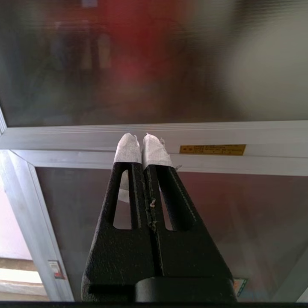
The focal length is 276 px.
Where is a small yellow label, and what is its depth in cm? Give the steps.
Pixel: (212, 149)
Edge pixels: (179, 150), (244, 150)
Size in the image = 244 - 179 = 65 px
True size ≈ 8.7 cm
Distance = focal length · true size / size in the image = 276 · 8.7 / 65 = 36.9 cm
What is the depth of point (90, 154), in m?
0.409
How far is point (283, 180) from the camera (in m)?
0.398
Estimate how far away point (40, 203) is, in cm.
49.0
